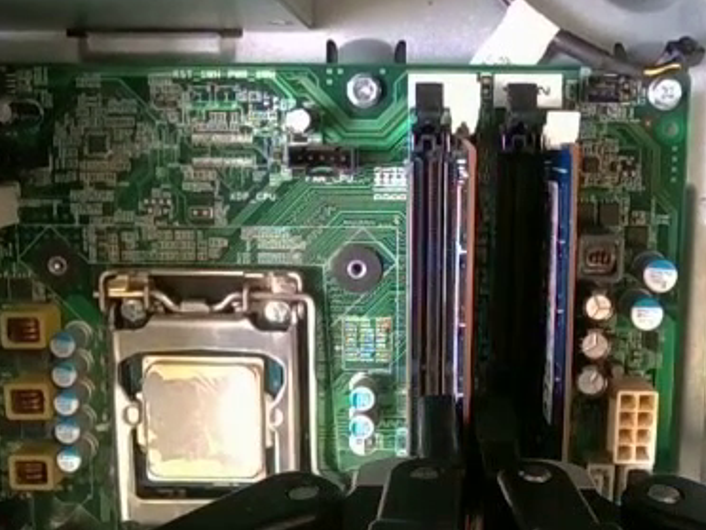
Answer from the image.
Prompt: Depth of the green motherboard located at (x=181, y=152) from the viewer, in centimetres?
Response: 18.5

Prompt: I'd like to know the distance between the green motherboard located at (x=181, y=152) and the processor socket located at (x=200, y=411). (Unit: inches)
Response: 2.5

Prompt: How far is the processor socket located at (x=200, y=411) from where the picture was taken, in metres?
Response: 0.192

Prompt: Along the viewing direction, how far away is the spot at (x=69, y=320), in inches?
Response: 7.7

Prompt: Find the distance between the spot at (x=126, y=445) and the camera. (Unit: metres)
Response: 0.194

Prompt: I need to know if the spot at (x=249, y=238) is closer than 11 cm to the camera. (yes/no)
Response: No

